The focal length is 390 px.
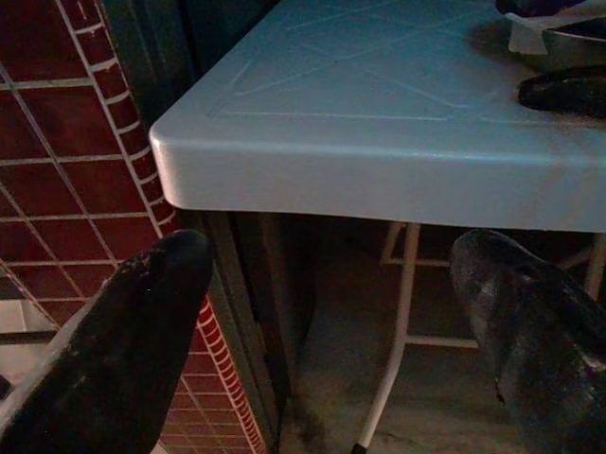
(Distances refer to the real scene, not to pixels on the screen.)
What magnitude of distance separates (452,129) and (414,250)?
0.502 m

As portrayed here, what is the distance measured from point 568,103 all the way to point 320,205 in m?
0.141

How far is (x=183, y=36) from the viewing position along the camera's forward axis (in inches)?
12.21

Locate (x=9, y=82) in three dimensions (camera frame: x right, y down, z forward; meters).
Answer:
(-0.170, -0.082, 0.219)

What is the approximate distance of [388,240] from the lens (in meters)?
0.977

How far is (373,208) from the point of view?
20.3 cm

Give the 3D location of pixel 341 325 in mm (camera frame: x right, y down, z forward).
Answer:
(83, 237, 912)

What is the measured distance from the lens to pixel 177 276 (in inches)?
3.06

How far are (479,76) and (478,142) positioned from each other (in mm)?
90

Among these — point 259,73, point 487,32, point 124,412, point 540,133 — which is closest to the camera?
point 124,412

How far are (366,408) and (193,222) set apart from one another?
63.4 cm

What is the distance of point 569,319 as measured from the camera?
0.062 m

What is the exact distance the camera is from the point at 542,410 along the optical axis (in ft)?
0.209

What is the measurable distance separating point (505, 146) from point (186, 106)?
176mm

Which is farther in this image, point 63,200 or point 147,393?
point 63,200

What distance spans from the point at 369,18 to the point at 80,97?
0.937 feet

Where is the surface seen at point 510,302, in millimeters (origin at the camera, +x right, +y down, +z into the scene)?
(39, 15, 73)

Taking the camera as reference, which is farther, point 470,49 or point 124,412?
point 470,49

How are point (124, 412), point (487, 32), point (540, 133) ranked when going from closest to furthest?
point (124, 412) < point (540, 133) < point (487, 32)

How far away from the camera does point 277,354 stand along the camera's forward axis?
0.696 m

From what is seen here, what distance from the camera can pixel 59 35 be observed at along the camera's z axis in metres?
0.202

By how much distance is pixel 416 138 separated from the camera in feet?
0.631

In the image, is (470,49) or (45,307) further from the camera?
(45,307)
